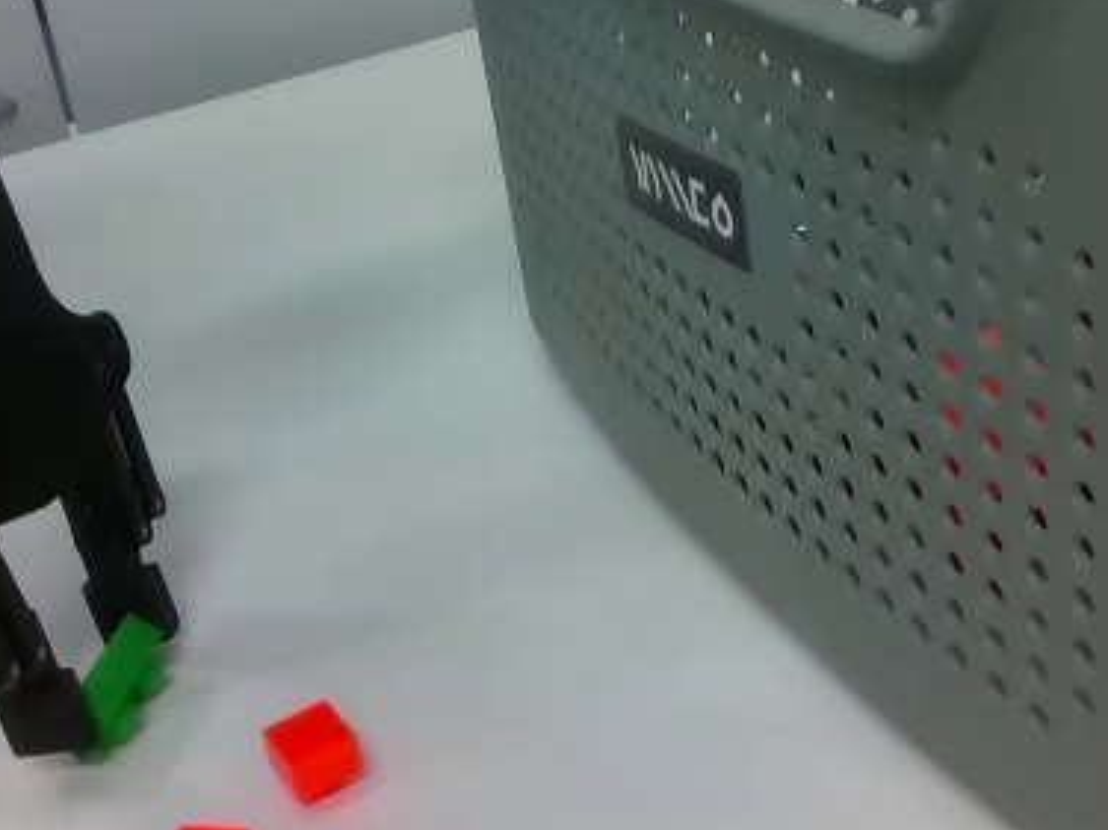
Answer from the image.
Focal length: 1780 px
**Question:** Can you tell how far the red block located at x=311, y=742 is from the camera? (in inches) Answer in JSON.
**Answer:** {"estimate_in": 15.1}

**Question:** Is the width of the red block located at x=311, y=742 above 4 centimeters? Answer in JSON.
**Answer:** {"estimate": false}

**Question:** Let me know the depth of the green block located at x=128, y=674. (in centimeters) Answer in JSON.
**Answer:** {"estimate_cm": 41.9}

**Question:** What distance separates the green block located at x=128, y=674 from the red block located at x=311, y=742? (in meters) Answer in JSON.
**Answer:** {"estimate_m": 0.059}

